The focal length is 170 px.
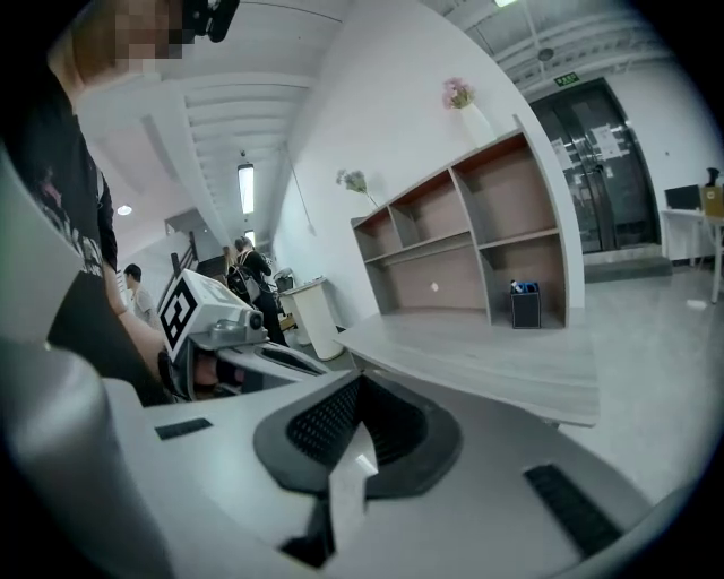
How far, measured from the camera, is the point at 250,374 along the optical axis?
0.386ft

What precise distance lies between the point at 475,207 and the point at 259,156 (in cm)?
260.5

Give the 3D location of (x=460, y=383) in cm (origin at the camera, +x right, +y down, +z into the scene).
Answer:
(22.7, 22.1, 33.0)

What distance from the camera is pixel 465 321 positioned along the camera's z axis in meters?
0.580

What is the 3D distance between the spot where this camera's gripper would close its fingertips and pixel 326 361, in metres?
1.612

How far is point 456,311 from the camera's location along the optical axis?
683 millimetres

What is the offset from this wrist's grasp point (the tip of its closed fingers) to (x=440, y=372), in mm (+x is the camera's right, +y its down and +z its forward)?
(210, 166, 285)

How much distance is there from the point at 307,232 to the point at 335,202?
0.837 metres

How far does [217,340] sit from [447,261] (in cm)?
76.5

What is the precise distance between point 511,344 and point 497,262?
295 mm

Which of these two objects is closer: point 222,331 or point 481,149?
point 222,331

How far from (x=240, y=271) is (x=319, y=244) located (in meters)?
0.846

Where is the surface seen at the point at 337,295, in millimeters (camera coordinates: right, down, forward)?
(-260, 88, 1848)

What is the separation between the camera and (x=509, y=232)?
449 mm

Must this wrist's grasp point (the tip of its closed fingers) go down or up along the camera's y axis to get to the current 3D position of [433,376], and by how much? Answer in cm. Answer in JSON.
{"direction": "down", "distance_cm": 17.3}

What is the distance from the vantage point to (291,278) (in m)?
3.330

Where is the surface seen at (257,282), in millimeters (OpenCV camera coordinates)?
(-1034, -55, 1550)

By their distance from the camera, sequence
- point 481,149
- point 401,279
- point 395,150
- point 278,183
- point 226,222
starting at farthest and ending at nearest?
1. point 226,222
2. point 278,183
3. point 401,279
4. point 395,150
5. point 481,149

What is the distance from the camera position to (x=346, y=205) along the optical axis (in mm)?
1169

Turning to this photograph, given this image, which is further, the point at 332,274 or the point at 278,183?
the point at 278,183

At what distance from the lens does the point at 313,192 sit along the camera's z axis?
1.514 m

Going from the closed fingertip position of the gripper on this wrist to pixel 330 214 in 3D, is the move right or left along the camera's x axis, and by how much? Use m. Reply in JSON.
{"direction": "left", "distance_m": 0.256}

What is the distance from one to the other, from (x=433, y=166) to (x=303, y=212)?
1658mm

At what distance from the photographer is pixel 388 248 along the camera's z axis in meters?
0.928

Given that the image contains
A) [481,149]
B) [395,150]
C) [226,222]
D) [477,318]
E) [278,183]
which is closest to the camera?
[481,149]

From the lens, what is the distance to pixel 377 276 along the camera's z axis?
984 mm

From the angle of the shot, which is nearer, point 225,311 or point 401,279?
point 225,311
